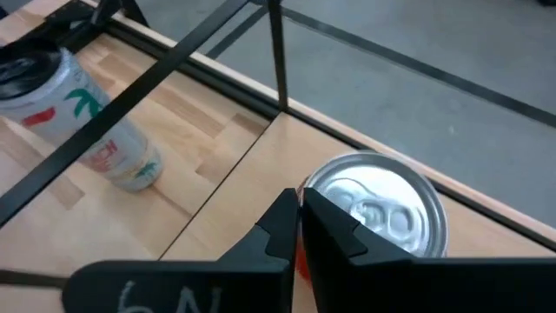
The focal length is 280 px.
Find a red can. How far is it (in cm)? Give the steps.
Location: (374, 213)
Opposite edges: (318, 168), (446, 226)
Apparent size = sqrt((446 - 318)^2 + (226 - 168)^2) = 141 px
Physical size ≈ 6.1 cm
Depth = focal length * physical size / apparent size = 280 * 6.1 / 141 = 12.1 cm
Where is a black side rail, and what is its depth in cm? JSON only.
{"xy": [277, 52], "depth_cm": 21.7}
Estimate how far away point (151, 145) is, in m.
0.292
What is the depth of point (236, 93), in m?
0.344
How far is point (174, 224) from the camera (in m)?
0.282
